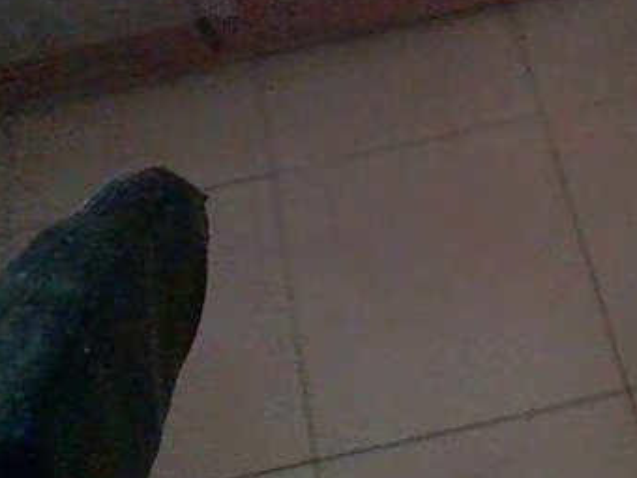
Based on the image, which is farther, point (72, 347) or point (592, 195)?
point (592, 195)

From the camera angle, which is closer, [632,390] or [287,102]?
[632,390]

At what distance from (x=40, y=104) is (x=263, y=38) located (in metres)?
0.280

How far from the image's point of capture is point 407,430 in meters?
0.741

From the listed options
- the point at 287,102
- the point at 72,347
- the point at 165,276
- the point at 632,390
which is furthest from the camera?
the point at 287,102

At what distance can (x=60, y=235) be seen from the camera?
7.8 cm

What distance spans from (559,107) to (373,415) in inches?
15.05

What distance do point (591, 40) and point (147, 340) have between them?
844 mm

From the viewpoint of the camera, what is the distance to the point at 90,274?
7.3cm

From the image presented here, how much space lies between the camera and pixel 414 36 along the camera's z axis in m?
0.867

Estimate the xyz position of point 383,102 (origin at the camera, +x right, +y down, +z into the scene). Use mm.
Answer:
(74, -155, 851)

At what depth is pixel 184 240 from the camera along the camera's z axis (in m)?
0.095

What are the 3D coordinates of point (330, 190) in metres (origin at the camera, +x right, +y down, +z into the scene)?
(0.015, -0.054, 0.833)

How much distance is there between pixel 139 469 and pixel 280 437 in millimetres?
699

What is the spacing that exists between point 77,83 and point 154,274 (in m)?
0.851

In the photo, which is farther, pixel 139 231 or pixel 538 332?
pixel 538 332

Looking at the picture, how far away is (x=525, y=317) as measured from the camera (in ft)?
2.450

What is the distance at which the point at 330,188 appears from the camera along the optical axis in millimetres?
833

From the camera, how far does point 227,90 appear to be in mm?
897

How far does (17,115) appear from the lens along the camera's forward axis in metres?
0.941

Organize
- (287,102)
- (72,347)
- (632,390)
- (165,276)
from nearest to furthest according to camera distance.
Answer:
(72,347), (165,276), (632,390), (287,102)

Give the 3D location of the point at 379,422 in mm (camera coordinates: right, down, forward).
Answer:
(61, 176, 749)

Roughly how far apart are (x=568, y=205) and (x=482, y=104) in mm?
149
